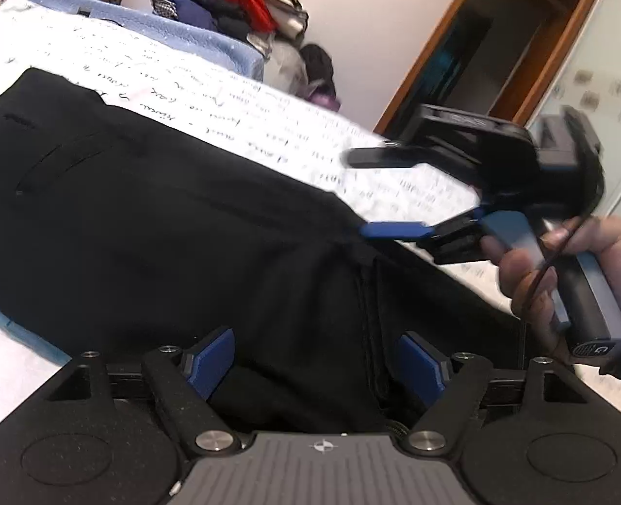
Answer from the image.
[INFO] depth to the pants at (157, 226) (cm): 18.2
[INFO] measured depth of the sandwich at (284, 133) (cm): Sandwich not found.
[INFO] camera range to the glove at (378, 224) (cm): No glove visible.
